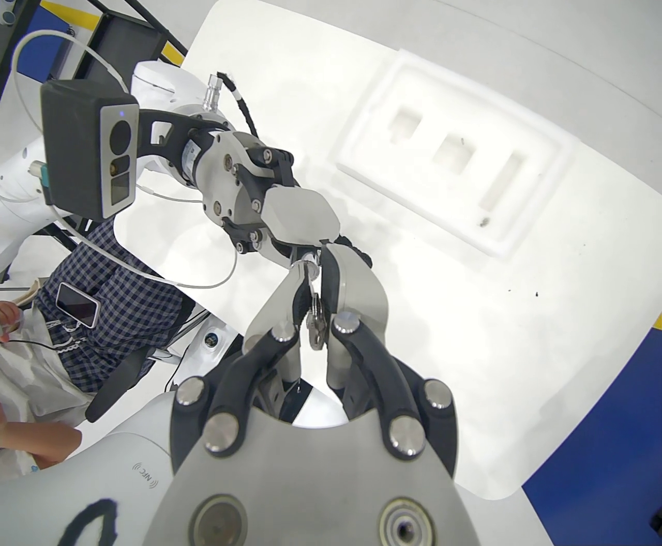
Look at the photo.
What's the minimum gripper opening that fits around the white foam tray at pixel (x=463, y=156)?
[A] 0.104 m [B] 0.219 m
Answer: [B]
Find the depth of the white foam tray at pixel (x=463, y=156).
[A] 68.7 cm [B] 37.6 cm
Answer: [B]
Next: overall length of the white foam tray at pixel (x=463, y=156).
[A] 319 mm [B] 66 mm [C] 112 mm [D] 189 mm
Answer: [A]
